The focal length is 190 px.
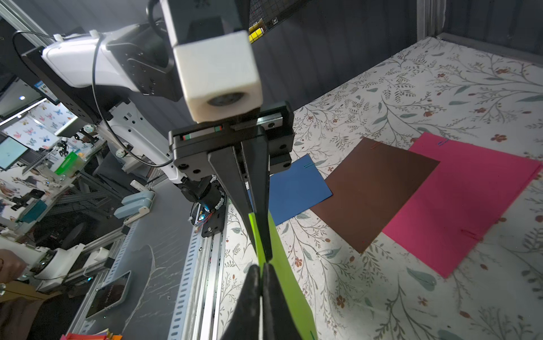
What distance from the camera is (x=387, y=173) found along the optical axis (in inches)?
14.63

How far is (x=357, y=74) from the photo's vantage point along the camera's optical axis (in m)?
0.68

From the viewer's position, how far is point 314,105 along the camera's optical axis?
2.134 ft

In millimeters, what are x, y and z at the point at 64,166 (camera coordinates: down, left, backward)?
(-1, 2840, -2711)

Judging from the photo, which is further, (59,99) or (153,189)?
(153,189)

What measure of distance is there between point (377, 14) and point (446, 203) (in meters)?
0.56

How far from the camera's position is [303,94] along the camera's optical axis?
2.341 feet

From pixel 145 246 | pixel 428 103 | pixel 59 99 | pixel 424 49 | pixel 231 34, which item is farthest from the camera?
pixel 145 246

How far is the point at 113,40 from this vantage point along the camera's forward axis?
227 millimetres

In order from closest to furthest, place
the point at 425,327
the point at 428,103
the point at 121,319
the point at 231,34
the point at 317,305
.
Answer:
1. the point at 231,34
2. the point at 425,327
3. the point at 317,305
4. the point at 428,103
5. the point at 121,319

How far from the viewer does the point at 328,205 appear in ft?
1.30

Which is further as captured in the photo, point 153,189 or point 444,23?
point 153,189

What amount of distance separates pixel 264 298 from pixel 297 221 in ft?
1.15

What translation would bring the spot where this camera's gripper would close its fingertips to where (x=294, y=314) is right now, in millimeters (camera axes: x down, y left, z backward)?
(36, -19, -24)

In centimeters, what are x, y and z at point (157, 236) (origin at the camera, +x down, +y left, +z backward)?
(22.1, 35.9, -64.9)

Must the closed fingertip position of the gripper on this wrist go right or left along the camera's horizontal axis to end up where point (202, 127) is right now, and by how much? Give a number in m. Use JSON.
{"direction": "left", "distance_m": 0.048}

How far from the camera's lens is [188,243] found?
21.57 inches

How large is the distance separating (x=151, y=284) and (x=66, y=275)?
0.55 metres

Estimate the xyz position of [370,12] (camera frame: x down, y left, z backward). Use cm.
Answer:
(-43.1, -32.2, -56.7)

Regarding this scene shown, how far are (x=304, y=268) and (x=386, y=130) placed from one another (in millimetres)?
335

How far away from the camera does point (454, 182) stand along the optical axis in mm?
305

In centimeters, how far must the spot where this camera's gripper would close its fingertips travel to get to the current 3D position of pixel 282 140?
10.6

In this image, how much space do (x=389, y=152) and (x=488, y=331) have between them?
27.1 cm

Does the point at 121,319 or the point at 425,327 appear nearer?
the point at 425,327

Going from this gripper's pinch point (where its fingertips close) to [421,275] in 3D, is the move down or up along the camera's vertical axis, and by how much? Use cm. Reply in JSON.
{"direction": "down", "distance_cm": 8.7}

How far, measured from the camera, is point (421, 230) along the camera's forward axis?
28.9 centimetres
